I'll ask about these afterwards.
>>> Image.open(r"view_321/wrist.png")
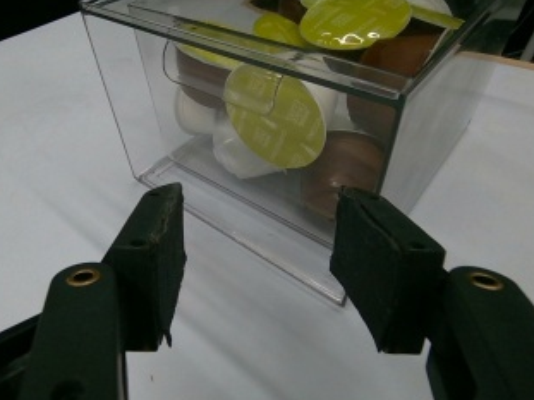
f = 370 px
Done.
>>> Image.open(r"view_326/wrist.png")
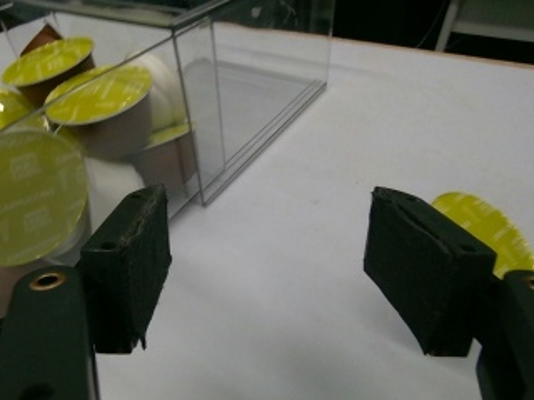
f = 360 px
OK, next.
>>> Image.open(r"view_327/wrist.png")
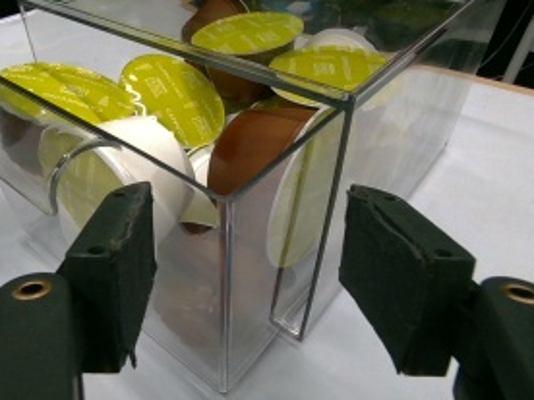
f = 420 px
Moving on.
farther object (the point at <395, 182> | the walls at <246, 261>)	The point at <395, 182>.
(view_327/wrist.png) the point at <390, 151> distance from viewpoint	0.165 m.
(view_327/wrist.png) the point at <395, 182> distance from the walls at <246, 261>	0.128 m.
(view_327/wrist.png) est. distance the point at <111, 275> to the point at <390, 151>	0.126 m.
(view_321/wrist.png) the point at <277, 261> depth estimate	0.201 m.
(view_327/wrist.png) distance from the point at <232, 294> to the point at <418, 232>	0.041 m.
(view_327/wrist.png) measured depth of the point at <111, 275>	0.066 m.
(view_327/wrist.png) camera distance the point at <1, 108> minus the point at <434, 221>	-0.129 m.
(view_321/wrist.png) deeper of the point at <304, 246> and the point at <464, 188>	The point at <464, 188>.
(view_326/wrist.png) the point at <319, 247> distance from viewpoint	0.207 m.
